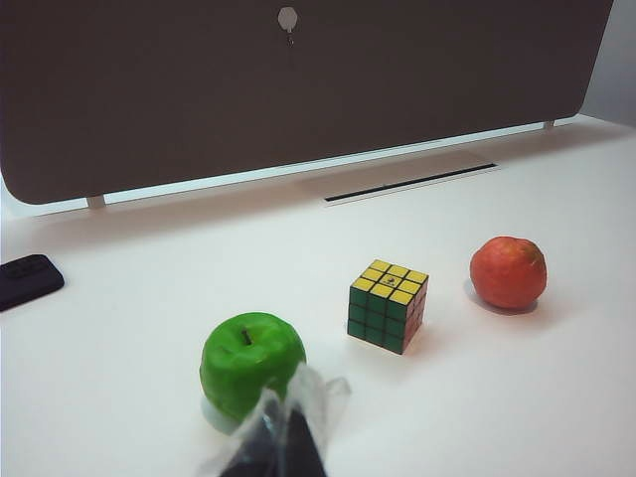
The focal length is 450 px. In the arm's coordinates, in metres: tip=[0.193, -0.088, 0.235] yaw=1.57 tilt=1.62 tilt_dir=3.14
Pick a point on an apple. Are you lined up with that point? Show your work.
Apple: at (252, 353)
Going straight down, the gripper lands: below the image
Error right in the image ≈ -0.048 m
Error up in the image ≈ 0.183 m
Image right, in the arm's axes = (cos(yaw), sin(yaw)) = (cos(1.57), sin(1.57)) = (0.001, 1.000)
Image up, in the arm's axes = (-sin(yaw), cos(yaw)) = (-1.000, 0.001)
Move = error right · image right + error up · image up = -0.048 · (0.001, 1.000) + 0.183 · (-1.000, 0.001) = (-0.183, -0.048) m
Target = tip + move = (0.193, -0.088) + (-0.183, -0.048) = (0.010, -0.136) m
Length of the move = √((-0.183)² + (-0.048)²) = 0.189 m
Lined up (within 0.02 m)? 0.189 ≥ 0.02, so no
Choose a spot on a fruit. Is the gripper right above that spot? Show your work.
Fruit: at (509, 273)
Going straight down, the gripper lands: below the image
Error right in the image ≈ 0.184 m
Error up in the image ≈ 0.319 m
Image right, in the arm's axes = (cos(yaw), sin(yaw)) = (cos(1.57), sin(1.57)) = (0.001, 1.000)
Image up, in the arm's axes = (-sin(yaw), cos(yaw)) = (-1.000, 0.001)
Move = error right · image right + error up · image up = 0.184 · (0.001, 1.000) + 0.319 · (-1.000, 0.001) = (-0.319, 0.184) m
Target = tip + move = (0.193, -0.088) + (-0.319, 0.184) = (-0.126, 0.096) m
Length of the move = √((-0.319)² + 0.184²) = 0.368 m
Lined up (within 0.02 m)? 0.368 ≥ 0.02, so no
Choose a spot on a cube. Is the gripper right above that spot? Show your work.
Cube: at (388, 295)
Going straight down, the gripper lands: below the image
Error right in the image ≈ 0.058 m
Error up in the image ≈ 0.270 m
Image right, in the arm's axes = (cos(yaw), sin(yaw)) = (cos(1.57), sin(1.57)) = (0.001, 1.000)
Image up, in the arm's axes = (-sin(yaw), cos(yaw)) = (-1.000, 0.001)
Move = error right · image right + error up · image up = 0.058 · (0.001, 1.000) + 0.270 · (-1.000, 0.001) = (-0.270, 0.058) m
Target = tip + move = (0.193, -0.088) + (-0.270, 0.058) = (-0.077, -0.030) m
Length of the move = √((-0.270)² + 0.058²) = 0.276 m
Lined up (within 0.02 m)? 0.276 ≥ 0.02, so no
